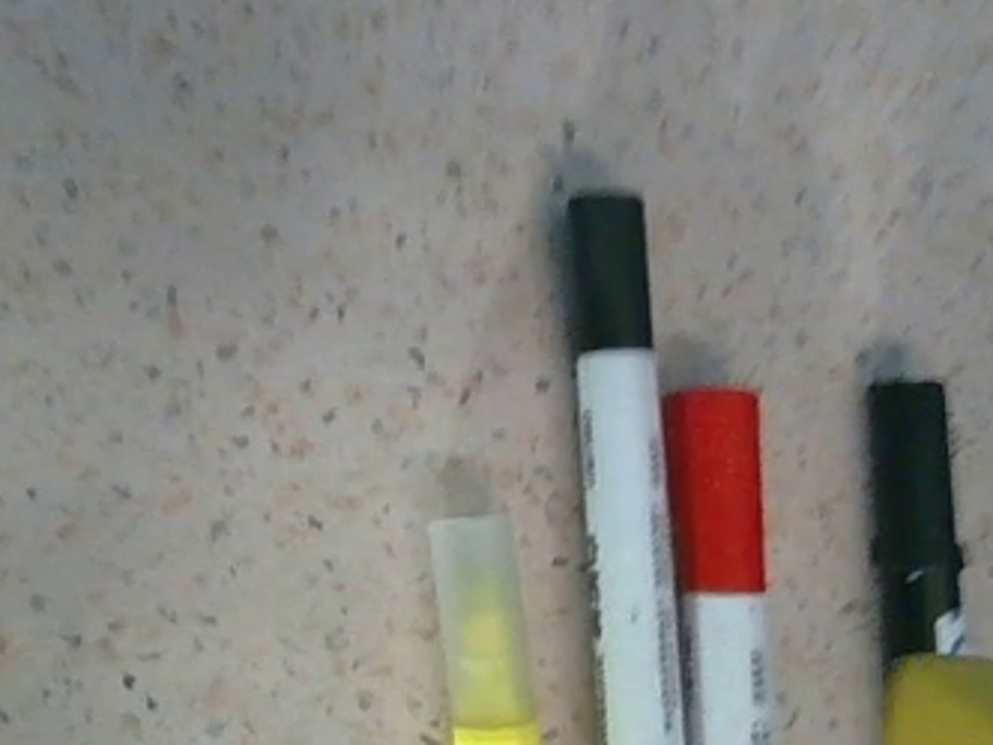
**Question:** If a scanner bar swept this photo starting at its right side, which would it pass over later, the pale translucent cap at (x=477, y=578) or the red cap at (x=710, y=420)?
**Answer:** the pale translucent cap

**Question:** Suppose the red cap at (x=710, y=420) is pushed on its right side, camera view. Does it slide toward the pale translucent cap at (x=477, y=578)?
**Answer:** yes

